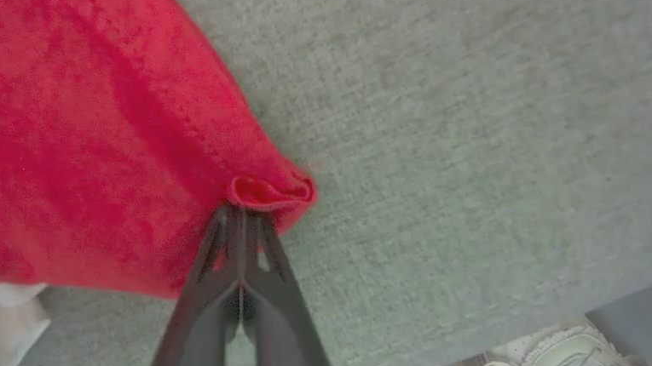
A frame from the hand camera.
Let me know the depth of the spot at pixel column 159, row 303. Close to 9.9 centimetres.
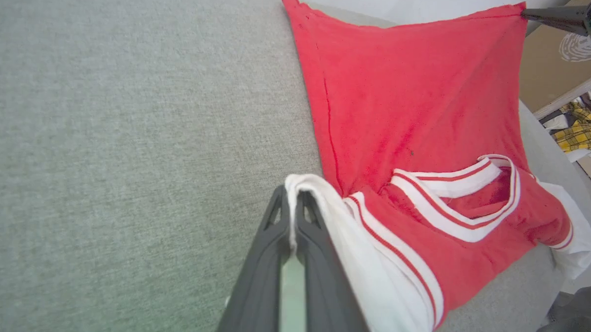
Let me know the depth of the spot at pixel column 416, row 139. Close to 20.9 centimetres.
